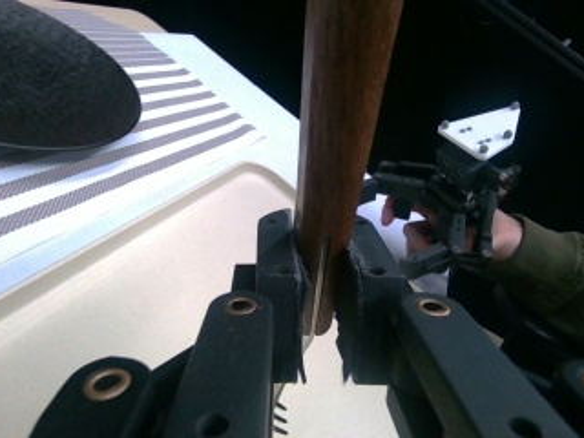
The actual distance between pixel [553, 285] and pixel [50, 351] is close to 418 mm.
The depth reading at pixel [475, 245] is 328 mm.
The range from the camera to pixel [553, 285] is 386 mm.
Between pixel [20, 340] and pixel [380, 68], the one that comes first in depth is pixel [380, 68].
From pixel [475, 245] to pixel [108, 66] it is 359 mm.
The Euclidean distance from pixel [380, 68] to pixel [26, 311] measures 202 mm.
